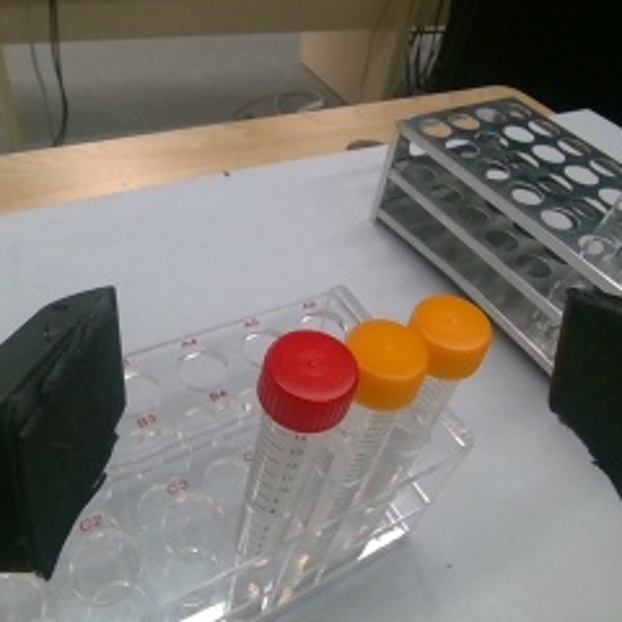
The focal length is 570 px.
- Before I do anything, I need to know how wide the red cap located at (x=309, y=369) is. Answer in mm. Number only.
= 19
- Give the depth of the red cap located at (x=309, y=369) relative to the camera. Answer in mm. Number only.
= 120
